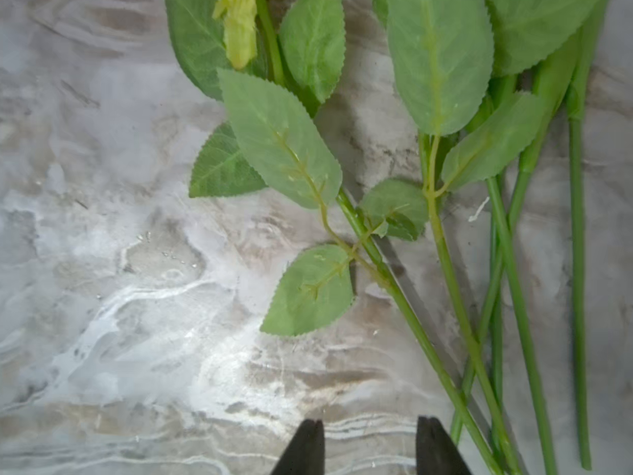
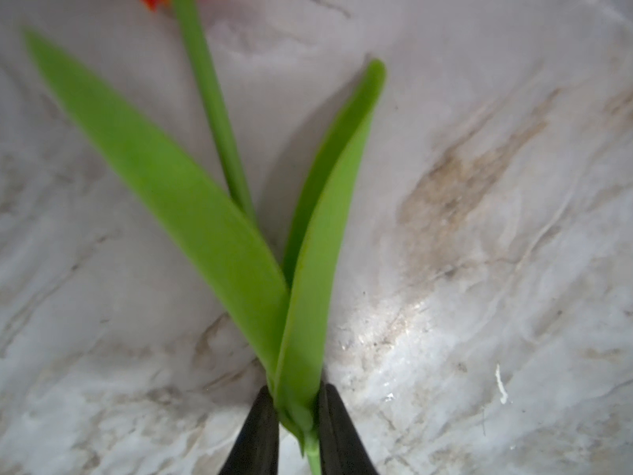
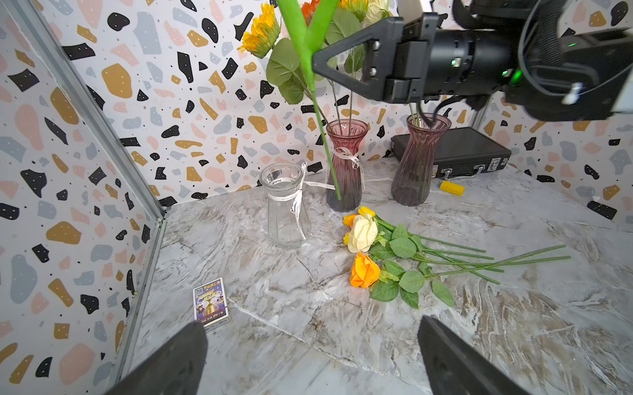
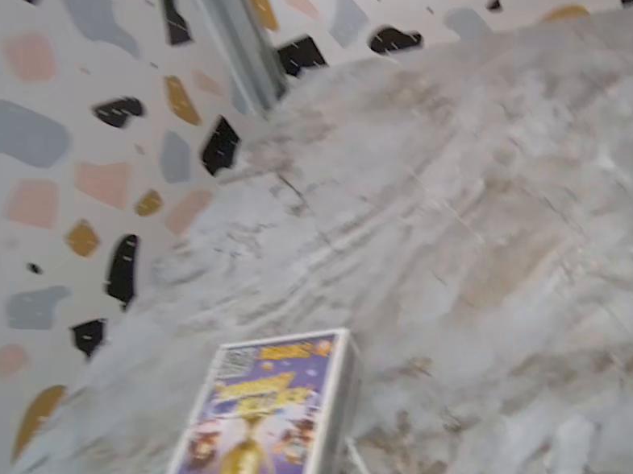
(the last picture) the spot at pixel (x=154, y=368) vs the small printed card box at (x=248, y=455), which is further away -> For the spot at pixel (x=154, y=368) versus the small printed card box at (x=248, y=455), the deeper object is the spot at pixel (x=154, y=368).
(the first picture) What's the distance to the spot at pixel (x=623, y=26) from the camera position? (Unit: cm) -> Relative to the camera, the spot at pixel (x=623, y=26) sits at a depth of 14.7 cm.
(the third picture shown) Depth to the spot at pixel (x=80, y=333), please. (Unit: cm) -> The range from the camera to the spot at pixel (x=80, y=333) is 40.0 cm.
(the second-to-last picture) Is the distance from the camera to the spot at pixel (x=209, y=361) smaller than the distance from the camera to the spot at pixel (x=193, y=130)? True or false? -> true
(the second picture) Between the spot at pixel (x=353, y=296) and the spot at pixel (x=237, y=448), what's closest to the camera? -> The spot at pixel (x=353, y=296) and the spot at pixel (x=237, y=448) differ in depth, and the closer of them is the spot at pixel (x=237, y=448).
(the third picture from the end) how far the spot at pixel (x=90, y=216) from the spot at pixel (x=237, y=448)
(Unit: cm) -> The spot at pixel (x=237, y=448) lies at a distance from the spot at pixel (x=90, y=216) of about 7.0 cm.
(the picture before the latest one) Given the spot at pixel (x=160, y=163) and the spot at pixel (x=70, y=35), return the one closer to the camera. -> Looking at the spot at pixel (x=160, y=163) and the spot at pixel (x=70, y=35), what sits nearer the lens is the spot at pixel (x=70, y=35).
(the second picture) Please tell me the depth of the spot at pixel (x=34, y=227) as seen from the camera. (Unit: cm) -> Relative to the camera, the spot at pixel (x=34, y=227) sits at a depth of 6.9 cm.
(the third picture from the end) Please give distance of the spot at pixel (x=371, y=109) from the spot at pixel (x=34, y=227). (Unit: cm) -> The Euclidean distance from the spot at pixel (x=371, y=109) to the spot at pixel (x=34, y=227) measures 9.7 cm.
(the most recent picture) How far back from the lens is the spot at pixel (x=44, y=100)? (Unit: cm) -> The z-distance from the camera to the spot at pixel (x=44, y=100) is 41.3 cm.
